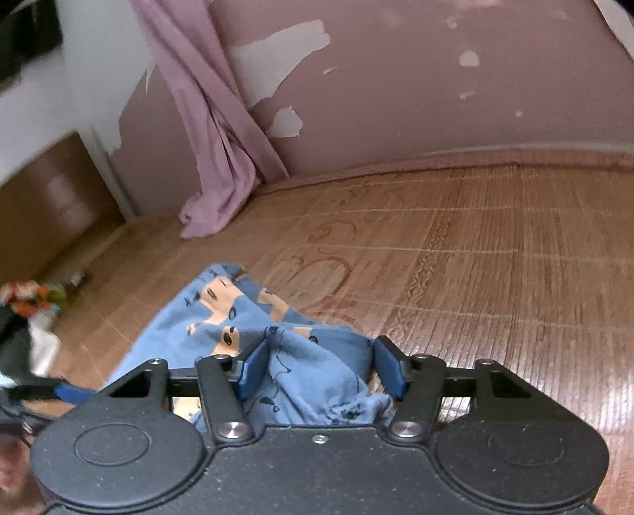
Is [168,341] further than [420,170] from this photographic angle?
No

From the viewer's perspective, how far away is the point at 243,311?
179mm

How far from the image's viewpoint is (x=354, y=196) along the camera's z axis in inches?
14.60

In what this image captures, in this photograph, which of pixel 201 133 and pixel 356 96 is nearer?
pixel 356 96

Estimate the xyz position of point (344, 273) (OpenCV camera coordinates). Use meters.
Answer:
(0.019, 0.000, 0.253)

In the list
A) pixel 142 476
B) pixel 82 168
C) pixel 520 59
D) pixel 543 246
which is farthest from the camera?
pixel 82 168

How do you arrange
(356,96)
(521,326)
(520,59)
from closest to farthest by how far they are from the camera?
(521,326), (520,59), (356,96)

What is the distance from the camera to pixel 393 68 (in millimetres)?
356

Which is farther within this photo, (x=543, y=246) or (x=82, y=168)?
(x=82, y=168)

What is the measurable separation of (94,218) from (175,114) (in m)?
0.81

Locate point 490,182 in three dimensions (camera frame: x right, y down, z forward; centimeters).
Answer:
(18.3, -9.9, 27.3)

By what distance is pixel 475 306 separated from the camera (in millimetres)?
171

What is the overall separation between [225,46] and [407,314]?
0.61m

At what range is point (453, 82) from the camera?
0.32 meters

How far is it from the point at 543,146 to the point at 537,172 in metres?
0.10

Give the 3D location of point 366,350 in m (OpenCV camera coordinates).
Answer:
(0.021, 0.037, 0.139)

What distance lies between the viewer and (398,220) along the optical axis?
28.8 cm

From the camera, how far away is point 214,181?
56.1 centimetres

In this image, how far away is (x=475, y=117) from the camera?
1.114 feet

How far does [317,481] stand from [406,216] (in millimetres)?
275

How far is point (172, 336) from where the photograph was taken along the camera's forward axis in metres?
0.19

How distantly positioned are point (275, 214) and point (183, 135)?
0.50 meters

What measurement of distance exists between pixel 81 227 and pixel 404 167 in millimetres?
1379
